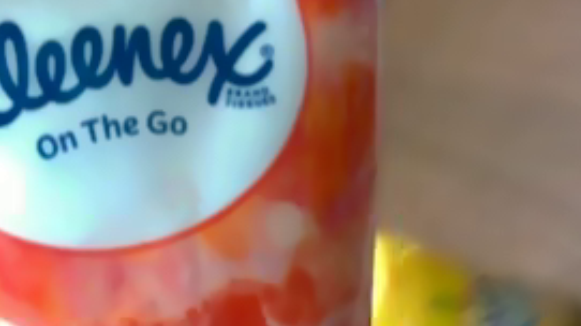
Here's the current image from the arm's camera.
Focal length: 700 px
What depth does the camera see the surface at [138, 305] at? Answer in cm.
6.2

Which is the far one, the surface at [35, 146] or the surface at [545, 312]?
surface at [545, 312]

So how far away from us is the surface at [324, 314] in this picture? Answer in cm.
6.9

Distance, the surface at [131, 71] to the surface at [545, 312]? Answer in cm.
26.2

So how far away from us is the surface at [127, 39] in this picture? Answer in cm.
5.8

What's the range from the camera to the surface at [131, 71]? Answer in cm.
5.9

